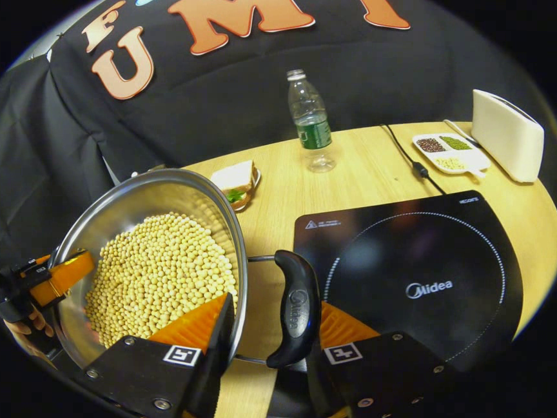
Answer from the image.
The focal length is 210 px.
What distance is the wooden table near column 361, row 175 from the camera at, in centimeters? 37.3 centimeters
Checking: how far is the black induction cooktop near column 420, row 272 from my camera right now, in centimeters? 15.3 centimeters
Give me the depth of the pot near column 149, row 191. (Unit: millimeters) 212 millimeters
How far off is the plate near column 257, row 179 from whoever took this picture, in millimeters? 445 millimeters
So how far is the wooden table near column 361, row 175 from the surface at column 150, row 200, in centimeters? 35.9 centimeters
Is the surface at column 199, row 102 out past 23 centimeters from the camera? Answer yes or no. Yes
